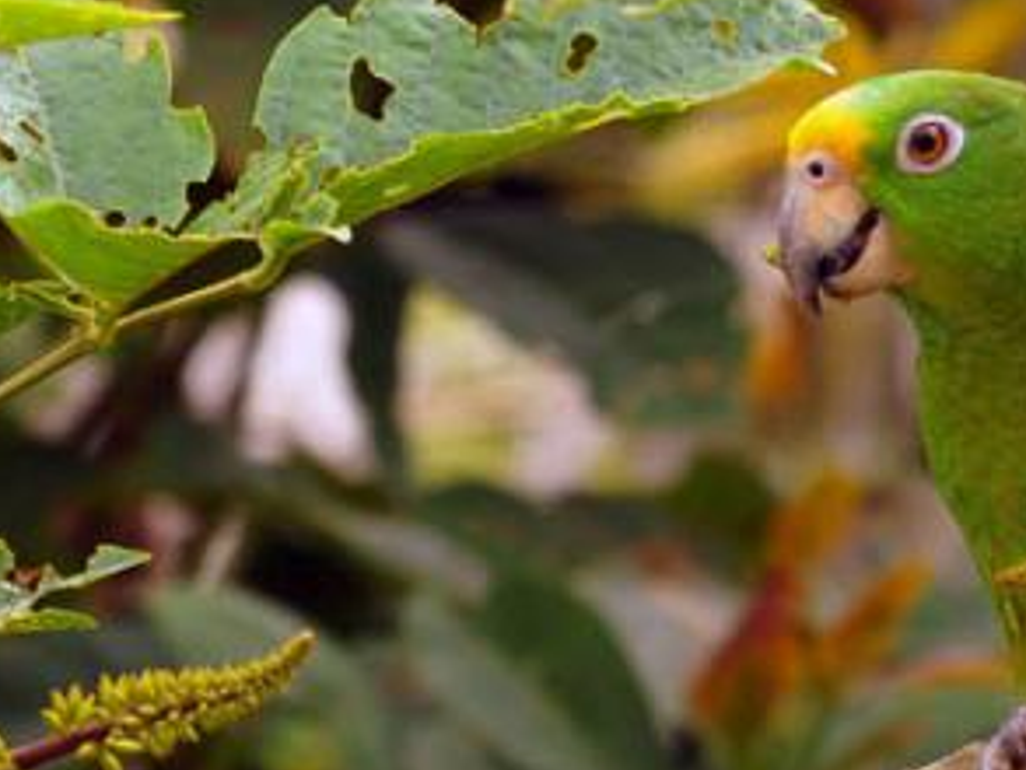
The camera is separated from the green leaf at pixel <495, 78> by 114 cm.
